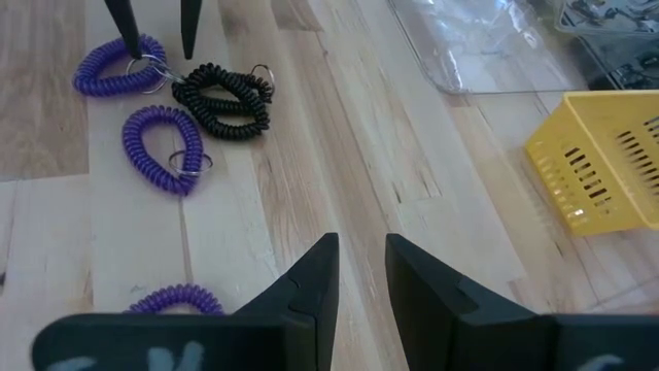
[request] Which is the shorter reach from the fingertips, the yellow tray at pixel (593, 144) or the black coil at pixel (248, 87)?
[reply] the black coil
